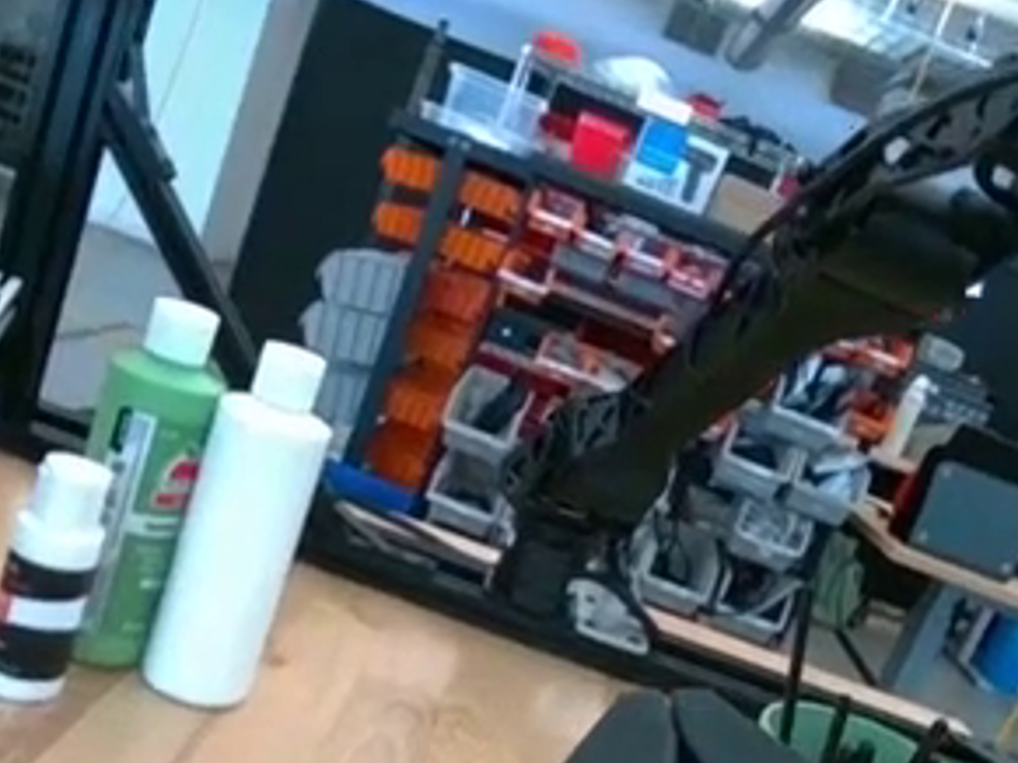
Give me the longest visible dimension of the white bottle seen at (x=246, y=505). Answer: Roughly 6.4 inches at its longest.
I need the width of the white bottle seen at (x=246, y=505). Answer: Maybe 1.8 inches.
